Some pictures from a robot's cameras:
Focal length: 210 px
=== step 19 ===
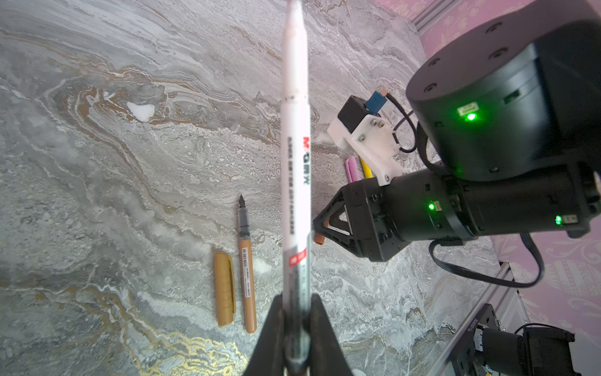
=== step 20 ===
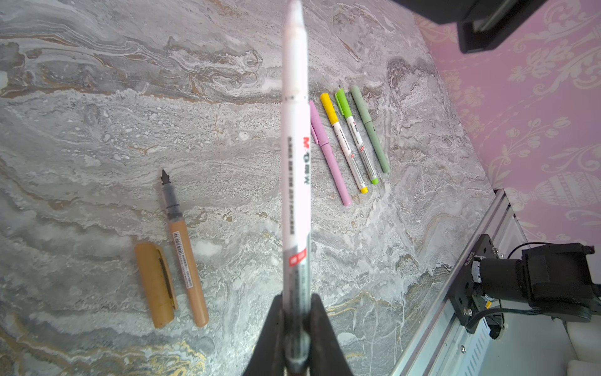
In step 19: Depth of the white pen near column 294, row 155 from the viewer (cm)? ~7.1 cm
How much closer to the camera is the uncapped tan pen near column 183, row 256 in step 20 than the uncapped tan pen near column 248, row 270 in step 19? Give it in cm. 3.7 cm
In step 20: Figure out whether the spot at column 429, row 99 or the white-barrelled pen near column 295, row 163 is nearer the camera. the white-barrelled pen near column 295, row 163
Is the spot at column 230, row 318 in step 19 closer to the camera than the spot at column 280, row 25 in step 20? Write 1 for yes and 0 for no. 1
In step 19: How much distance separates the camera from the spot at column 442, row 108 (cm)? ~10.6 cm
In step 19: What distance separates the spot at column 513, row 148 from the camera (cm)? ~10.3 cm
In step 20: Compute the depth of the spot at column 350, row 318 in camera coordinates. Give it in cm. ~24.4 cm
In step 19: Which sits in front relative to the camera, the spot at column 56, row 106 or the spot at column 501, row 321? the spot at column 56, row 106
